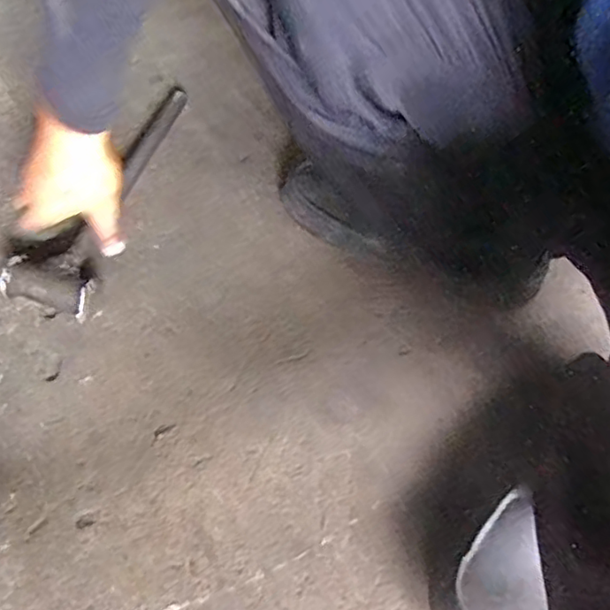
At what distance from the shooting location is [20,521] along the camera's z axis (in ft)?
1.673

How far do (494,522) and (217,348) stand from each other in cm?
29.9

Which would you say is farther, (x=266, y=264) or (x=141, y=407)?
(x=266, y=264)

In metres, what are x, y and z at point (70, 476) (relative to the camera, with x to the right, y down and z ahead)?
(-0.213, 0.156, 0.536)

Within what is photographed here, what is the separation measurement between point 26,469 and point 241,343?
23.9 cm

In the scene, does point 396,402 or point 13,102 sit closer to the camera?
point 396,402

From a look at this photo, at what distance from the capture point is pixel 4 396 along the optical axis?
1.863 feet

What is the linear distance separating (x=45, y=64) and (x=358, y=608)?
785 mm

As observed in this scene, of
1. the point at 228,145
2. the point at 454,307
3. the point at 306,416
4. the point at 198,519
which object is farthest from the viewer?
the point at 228,145

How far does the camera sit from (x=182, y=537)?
524mm

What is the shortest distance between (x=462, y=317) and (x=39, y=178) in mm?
450

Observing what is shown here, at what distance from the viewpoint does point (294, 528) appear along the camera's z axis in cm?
54.3

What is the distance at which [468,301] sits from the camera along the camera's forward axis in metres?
0.679

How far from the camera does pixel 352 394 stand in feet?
2.053

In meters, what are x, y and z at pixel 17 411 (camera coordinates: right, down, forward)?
(-0.275, 0.102, 0.561)

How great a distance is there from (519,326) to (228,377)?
11.97 inches

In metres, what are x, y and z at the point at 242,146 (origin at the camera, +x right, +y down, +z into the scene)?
(-0.082, -0.205, 0.789)

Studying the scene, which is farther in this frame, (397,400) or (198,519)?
(397,400)

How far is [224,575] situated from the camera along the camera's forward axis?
1.679ft

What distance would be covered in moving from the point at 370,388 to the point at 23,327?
36.3 centimetres

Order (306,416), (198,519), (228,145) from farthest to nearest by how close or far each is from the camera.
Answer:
(228,145), (306,416), (198,519)

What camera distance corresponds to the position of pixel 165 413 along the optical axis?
0.579 m

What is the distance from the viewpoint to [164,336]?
626mm
